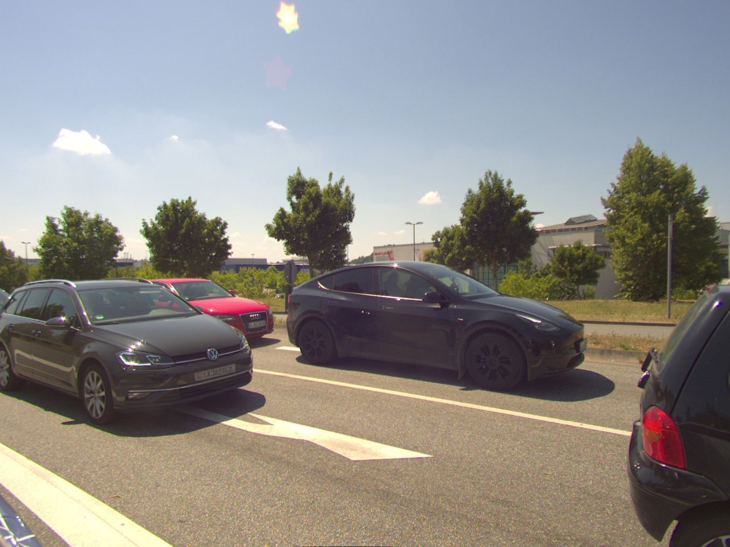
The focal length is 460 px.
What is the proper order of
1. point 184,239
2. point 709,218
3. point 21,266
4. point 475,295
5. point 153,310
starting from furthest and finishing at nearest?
point 21,266 > point 184,239 > point 709,218 > point 475,295 > point 153,310

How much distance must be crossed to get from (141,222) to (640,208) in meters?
34.6

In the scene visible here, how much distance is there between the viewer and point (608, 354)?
7489 millimetres

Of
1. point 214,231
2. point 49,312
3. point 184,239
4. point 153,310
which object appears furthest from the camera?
point 214,231

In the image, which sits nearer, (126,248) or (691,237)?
(691,237)

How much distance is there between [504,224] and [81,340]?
1161 inches

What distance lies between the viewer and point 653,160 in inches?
953

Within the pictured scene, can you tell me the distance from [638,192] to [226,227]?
1192 inches

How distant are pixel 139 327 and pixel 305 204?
23.2 m

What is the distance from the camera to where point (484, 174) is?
1147 inches

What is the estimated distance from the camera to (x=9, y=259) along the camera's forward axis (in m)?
55.7

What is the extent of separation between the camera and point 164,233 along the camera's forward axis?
3601 cm

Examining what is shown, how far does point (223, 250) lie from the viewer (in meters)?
38.0

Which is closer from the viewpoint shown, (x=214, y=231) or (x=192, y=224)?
(x=192, y=224)

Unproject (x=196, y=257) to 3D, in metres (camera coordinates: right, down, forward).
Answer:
(-13.86, -1.23, 36.95)

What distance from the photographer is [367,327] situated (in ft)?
22.0

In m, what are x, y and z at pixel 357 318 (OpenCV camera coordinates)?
(-0.12, 0.65, 6.71)

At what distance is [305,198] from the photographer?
27.6 meters

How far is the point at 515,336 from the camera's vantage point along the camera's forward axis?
220 inches

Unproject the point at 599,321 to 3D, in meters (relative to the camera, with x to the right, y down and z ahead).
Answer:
(6.99, 1.39, 13.86)

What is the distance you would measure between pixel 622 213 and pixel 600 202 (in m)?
1.57

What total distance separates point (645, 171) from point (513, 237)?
7822 mm

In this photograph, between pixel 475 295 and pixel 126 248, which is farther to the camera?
pixel 126 248
